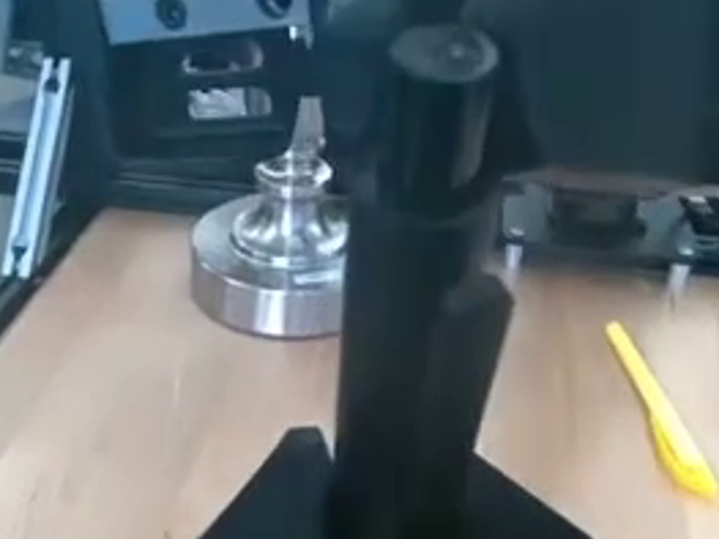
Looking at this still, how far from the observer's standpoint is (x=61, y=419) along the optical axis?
0.443 metres

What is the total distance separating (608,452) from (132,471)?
236 millimetres

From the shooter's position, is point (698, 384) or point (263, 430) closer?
point (263, 430)

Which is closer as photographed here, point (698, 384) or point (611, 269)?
point (698, 384)

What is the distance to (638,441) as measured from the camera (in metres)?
0.461

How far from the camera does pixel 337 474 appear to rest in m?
0.092

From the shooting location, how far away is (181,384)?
47.4 centimetres

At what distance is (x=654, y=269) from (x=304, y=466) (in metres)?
0.549

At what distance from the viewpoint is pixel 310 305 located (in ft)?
1.684

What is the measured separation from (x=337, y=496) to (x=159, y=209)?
1.861 ft

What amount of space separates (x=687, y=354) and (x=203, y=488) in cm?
29.4

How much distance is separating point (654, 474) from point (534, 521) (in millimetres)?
389

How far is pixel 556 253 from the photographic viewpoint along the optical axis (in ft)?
1.985

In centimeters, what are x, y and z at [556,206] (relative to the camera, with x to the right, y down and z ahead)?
(12.9, -4.0, 61.2)

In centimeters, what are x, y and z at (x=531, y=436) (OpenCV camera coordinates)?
(8.7, 8.6, 45.9)

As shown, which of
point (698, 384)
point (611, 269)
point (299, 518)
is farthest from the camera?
point (611, 269)

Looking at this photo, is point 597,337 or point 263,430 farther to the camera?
point 597,337

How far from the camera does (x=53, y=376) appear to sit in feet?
1.553

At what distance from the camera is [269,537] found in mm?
76

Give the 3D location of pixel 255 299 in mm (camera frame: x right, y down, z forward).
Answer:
(-61, 18, 514)

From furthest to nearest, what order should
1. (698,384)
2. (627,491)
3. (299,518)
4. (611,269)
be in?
(611,269) > (698,384) > (627,491) > (299,518)

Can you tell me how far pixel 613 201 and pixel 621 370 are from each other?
14.8 centimetres

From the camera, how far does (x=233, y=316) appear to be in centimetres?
52.2
